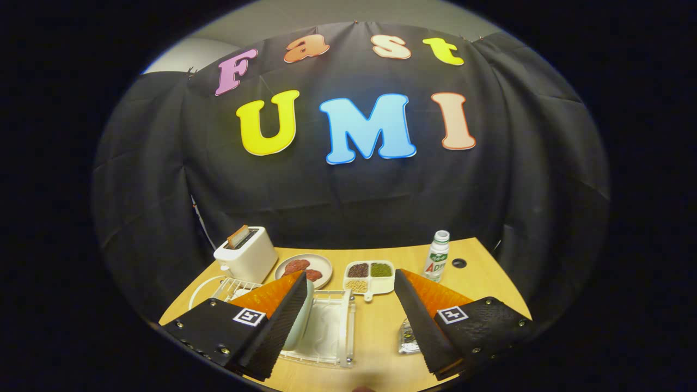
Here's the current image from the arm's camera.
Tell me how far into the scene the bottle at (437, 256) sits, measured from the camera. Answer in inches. Approximately 15.1 inches.
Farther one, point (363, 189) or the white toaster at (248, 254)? Point (363, 189).
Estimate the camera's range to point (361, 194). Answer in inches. Approximately 27.4 inches.
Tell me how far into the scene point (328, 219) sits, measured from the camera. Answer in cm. Approximately 73.7 centimetres.
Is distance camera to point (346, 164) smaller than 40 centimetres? No.
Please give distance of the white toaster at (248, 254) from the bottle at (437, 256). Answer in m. Approximately 0.522 metres.
